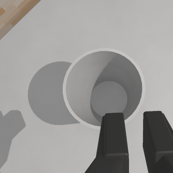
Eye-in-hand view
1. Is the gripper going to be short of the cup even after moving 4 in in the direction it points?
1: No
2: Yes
2
